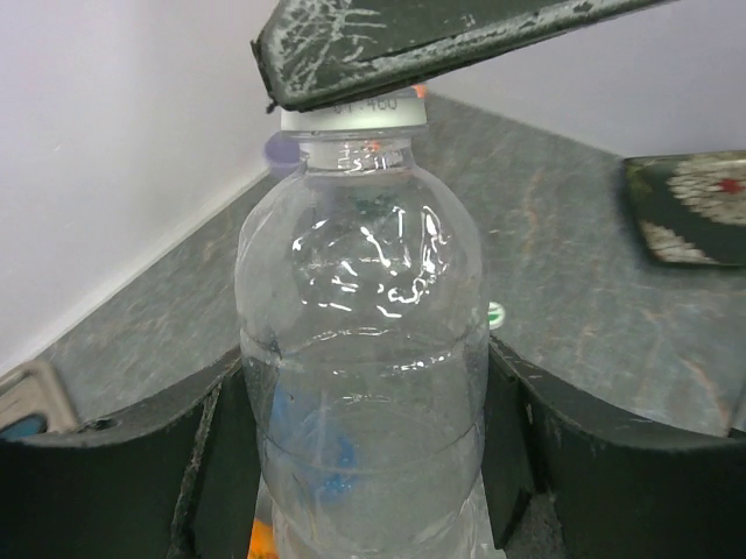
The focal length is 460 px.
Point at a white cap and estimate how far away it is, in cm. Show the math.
Position in the image: (387, 111)
Edges: (281, 119), (424, 107)
Size in the image = √((424 - 281)² + (119 - 107)²) = 144 px
Real size ≈ 3.0 cm
Depth = focal length · real size / size in the image = 460 · 3.0 / 144 = 9.6 cm
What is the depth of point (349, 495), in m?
0.096
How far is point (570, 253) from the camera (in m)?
0.587
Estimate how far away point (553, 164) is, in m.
0.687
